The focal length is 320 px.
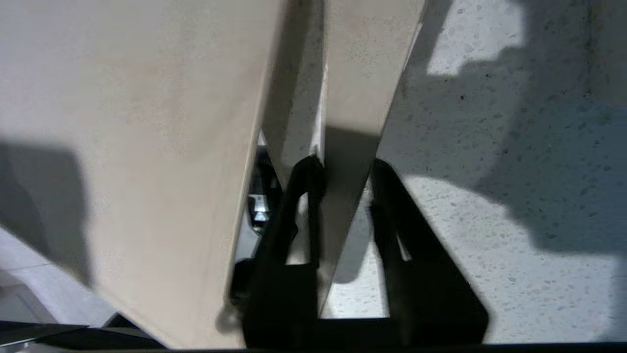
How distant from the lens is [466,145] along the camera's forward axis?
6.65 inches

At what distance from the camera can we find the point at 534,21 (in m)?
0.14

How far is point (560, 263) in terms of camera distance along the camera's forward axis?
6.97 inches

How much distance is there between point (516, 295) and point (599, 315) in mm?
45

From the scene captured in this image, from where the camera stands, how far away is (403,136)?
175 millimetres

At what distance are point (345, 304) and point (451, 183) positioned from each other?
117 mm

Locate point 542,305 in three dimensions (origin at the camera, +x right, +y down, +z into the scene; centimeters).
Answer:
(13.9, 7.8, 19.0)

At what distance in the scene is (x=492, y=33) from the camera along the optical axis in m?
0.14

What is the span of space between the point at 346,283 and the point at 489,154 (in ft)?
0.41

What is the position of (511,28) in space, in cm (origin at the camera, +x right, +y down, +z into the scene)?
(9.0, -6.9, 14.3)

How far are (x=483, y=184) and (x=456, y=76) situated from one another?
0.06 metres

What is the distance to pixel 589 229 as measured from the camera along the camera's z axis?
165 millimetres

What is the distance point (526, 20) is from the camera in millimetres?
144

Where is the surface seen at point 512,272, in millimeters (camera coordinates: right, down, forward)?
(118, 56, 186)

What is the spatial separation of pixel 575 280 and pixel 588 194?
0.06m

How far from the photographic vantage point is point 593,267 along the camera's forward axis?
173 millimetres

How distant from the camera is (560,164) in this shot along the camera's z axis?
0.16 metres
